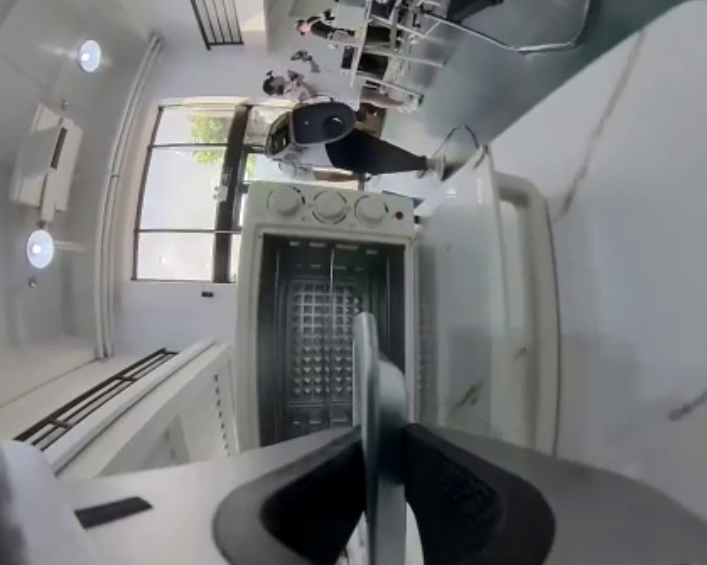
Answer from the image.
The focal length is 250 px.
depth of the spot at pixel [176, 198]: 420.2 cm
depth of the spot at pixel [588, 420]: 11.2 cm
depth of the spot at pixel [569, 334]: 14.0 cm
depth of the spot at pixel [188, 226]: 425.8 cm
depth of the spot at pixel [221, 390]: 421.7 cm
